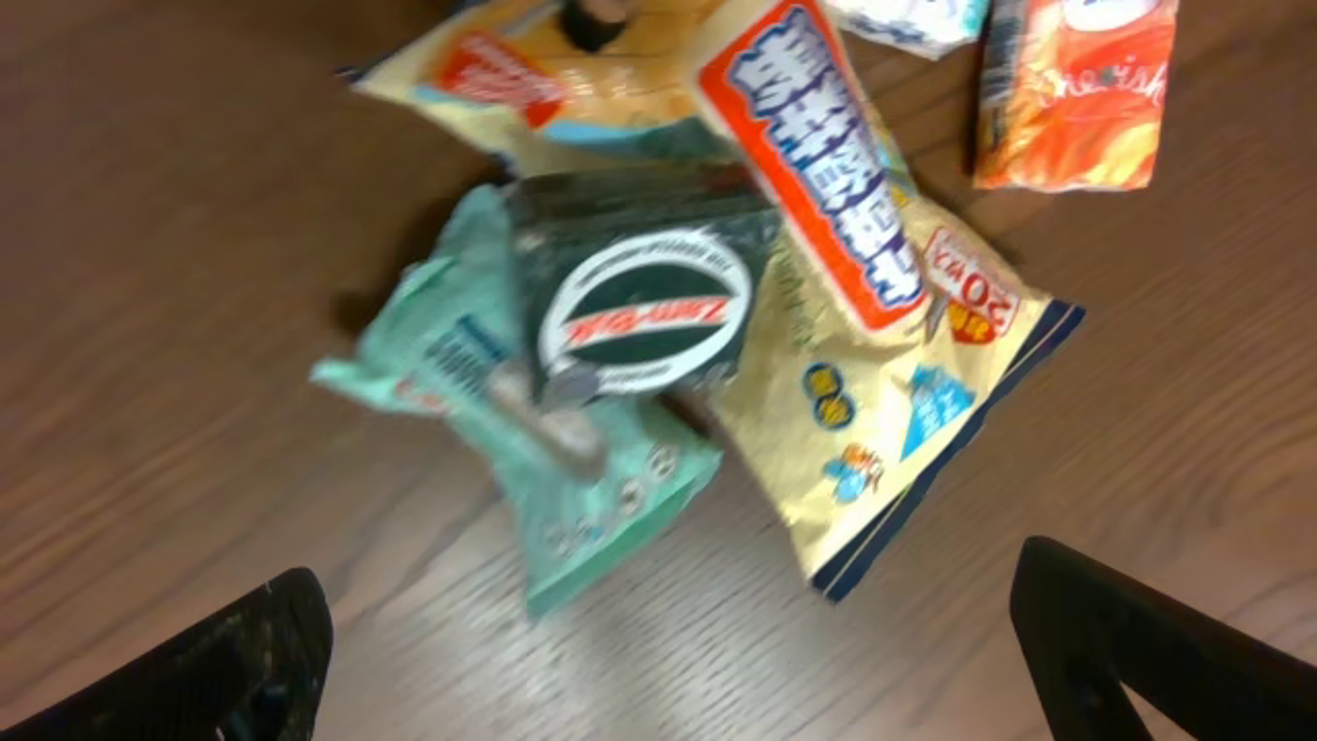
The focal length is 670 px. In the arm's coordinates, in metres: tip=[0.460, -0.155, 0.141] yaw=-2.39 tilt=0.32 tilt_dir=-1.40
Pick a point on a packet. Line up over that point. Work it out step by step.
Packet: pixel (601, 466)
Spot straight below the gripper: (587, 419)
Error right in the picture ~ 0.005 m
Error up in the picture ~ -0.015 m
Picture right, in the arm's axes = (cos(yaw), sin(yaw)) = (cos(-2.39), sin(-2.39)) = (-0.731, -0.683)
Picture up, in the arm's axes = (-sin(yaw), cos(yaw)) = (0.683, -0.731)
Move = error right * picture right + error up * picture up = 0.005 * (-0.731, -0.683) + (-0.015) * (0.683, -0.731) = (-0.014, 0.008) m
Goal = tip + move = (0.460, -0.155) + (-0.014, 0.008) = (0.446, -0.147) m
Length of the move = sqrt((-0.014)**2 + 0.008**2) = 0.016 m
Lined up already (within 0.02 m)? 0.016 < 0.02, so yes
